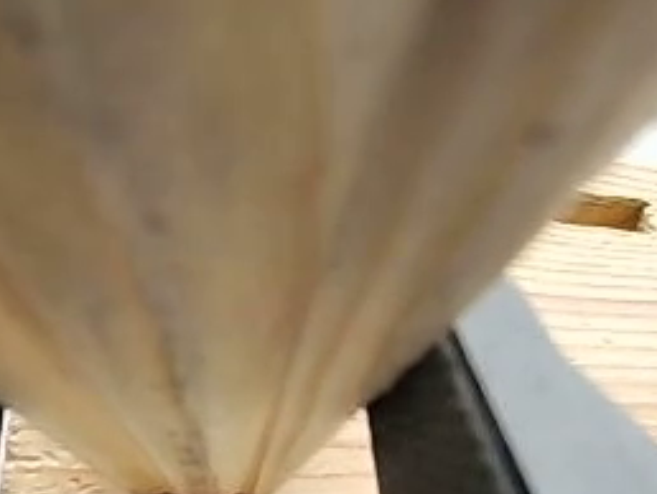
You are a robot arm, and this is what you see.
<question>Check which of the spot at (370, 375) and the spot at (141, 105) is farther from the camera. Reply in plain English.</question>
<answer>It's the spot at (370, 375).</answer>
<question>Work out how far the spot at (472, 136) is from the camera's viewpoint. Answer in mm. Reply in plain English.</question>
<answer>Approximately 54 mm.</answer>
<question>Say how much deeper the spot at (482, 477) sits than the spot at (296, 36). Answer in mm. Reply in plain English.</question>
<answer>The spot at (482, 477) is farther by 21 mm.</answer>
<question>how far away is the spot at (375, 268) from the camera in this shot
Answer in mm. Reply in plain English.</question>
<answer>Estimated at 63 mm.</answer>
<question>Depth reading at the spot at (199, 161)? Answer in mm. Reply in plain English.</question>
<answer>Roughly 50 mm.</answer>
